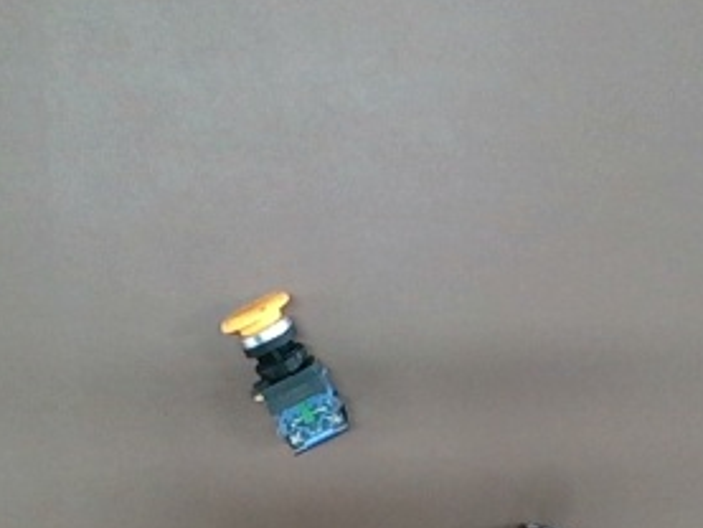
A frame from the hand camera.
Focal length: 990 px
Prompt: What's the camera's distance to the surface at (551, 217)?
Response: 53.3 cm

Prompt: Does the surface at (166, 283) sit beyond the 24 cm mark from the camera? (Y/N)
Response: Y

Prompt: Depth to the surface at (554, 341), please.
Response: 53.7 cm

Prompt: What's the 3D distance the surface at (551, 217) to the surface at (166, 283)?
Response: 21.0 cm

